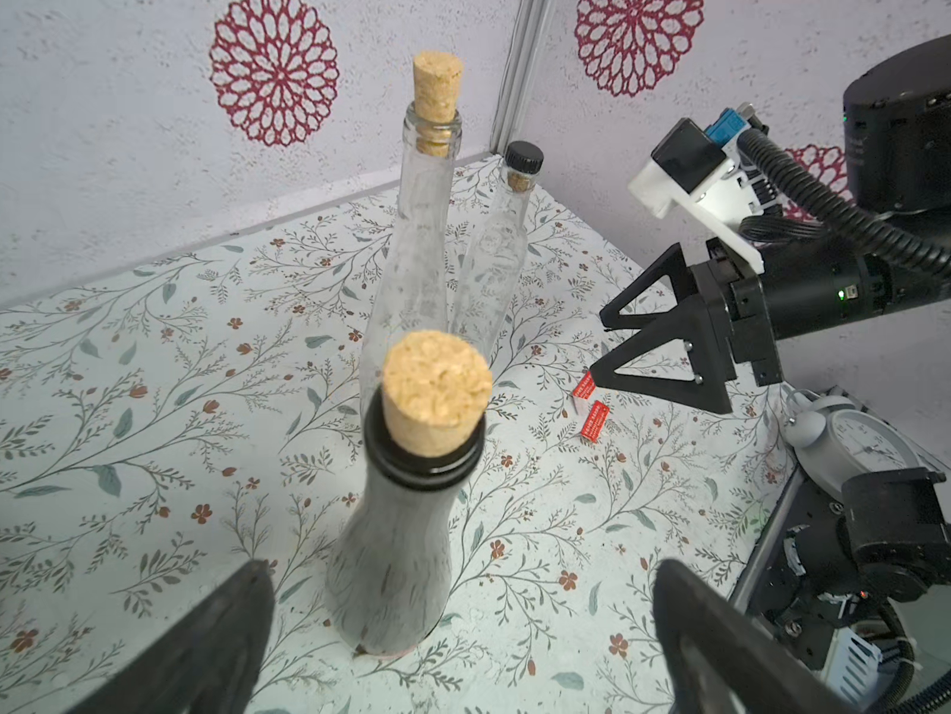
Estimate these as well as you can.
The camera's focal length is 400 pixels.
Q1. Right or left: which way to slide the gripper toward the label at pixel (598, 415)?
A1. The label at pixel (598, 415)? right.

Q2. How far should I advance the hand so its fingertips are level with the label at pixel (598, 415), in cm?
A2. 34.8 centimetres along the approach axis.

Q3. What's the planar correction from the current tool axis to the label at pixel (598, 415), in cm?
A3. Move 16.1 centimetres right and 20.2 centimetres down.

